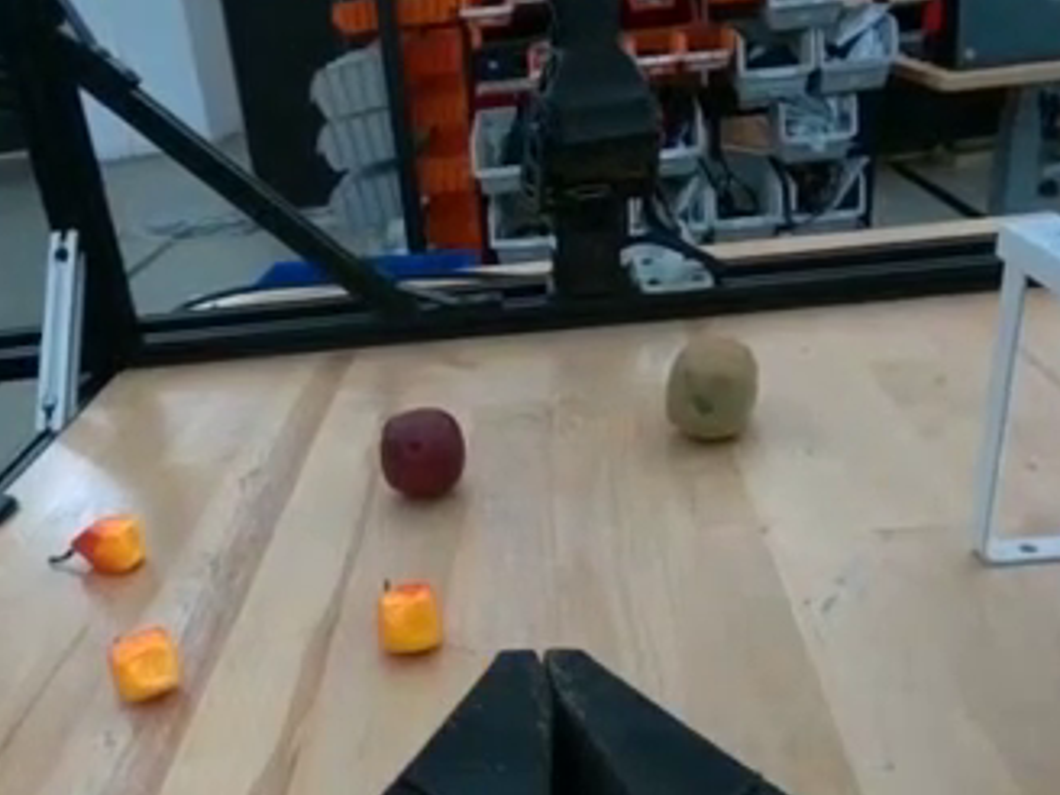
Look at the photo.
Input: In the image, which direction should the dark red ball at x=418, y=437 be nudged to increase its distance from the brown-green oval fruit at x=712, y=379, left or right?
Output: left
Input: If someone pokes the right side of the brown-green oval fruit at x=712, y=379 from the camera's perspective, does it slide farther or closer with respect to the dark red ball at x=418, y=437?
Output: closer
